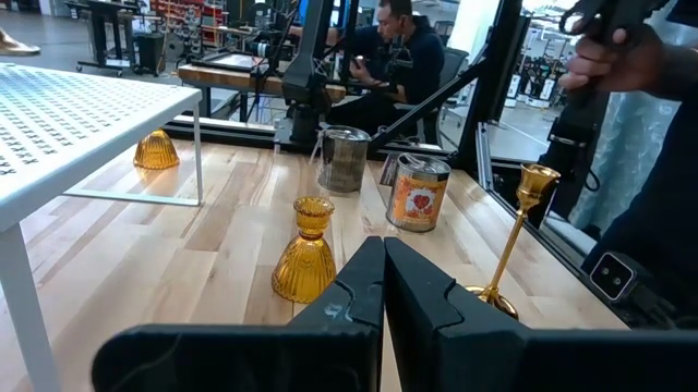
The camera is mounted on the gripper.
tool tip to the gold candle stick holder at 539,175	24.7 cm.
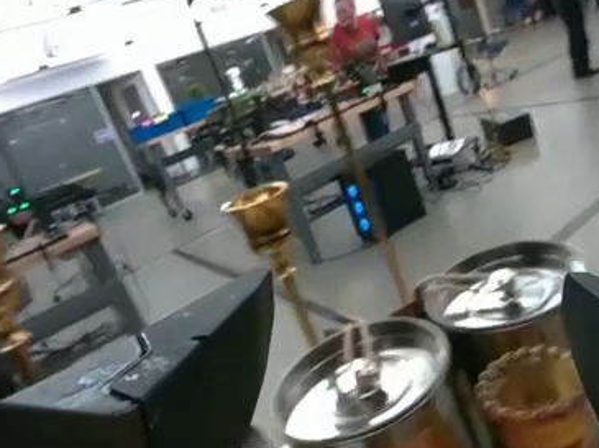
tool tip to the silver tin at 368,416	10.9 cm.
